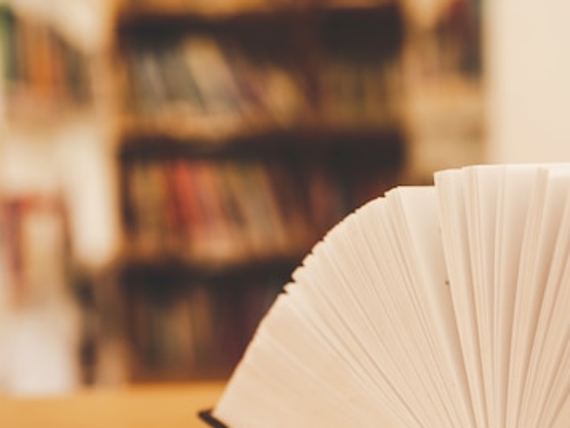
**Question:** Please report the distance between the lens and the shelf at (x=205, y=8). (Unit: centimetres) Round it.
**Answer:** 423cm

